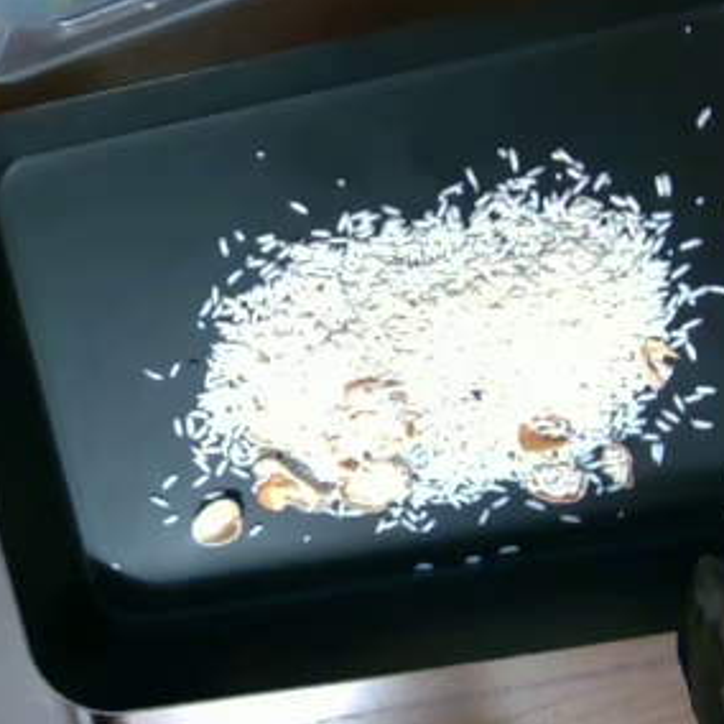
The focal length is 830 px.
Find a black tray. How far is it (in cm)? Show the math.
Location: (80, 192)
Edges: (387, 36), (522, 651)
Size in the image = √((522 - 387)² + (651 - 36)²) = 630 px
True size ≈ 19.4 cm
Depth = focal length × true size / size in the image = 830 × 19.4 / 630 = 25.6 cm
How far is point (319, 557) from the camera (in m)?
0.286
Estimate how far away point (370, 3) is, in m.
0.253
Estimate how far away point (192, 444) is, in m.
0.281
